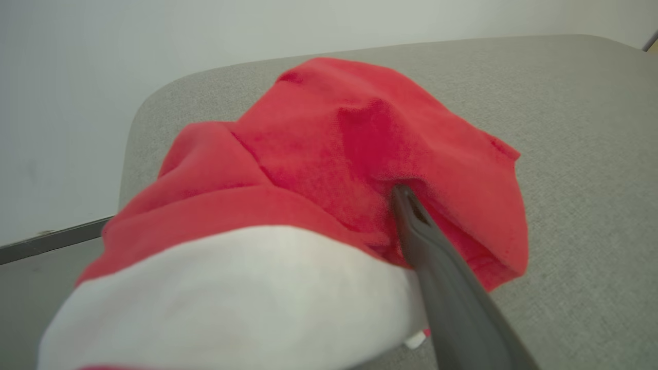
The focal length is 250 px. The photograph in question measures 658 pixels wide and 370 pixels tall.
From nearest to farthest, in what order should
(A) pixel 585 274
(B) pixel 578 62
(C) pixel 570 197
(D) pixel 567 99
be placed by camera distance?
1. (A) pixel 585 274
2. (C) pixel 570 197
3. (D) pixel 567 99
4. (B) pixel 578 62

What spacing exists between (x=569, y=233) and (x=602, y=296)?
1.73 inches

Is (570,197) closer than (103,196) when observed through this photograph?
Yes

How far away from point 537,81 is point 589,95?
2.54 inches

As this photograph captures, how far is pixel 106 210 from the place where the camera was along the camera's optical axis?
49.2cm

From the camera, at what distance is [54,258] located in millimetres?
414

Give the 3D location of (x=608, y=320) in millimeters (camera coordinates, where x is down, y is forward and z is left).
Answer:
(81, 138, -162)

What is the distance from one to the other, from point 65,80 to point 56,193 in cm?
24.2

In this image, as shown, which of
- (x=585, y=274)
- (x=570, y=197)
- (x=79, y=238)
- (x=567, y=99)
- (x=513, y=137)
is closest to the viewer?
(x=585, y=274)

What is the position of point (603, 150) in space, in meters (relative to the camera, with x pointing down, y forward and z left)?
(-0.031, 0.236, -0.266)

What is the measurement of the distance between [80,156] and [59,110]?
0.091 m

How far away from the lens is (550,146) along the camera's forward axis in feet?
0.765

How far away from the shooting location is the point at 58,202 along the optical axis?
43.8 cm

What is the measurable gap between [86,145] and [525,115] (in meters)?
0.603

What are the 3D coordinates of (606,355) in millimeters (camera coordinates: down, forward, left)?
(95, 126, -149)

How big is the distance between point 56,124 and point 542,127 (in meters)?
0.614

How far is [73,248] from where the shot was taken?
43.0 centimetres

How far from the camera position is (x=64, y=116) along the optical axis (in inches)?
13.36

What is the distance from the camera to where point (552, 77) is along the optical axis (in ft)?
1.056

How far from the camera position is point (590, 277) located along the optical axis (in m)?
0.154

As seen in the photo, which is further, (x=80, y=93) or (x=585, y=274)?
(x=80, y=93)

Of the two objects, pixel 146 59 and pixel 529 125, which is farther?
pixel 146 59

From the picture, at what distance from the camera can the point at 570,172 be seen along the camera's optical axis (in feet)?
0.696
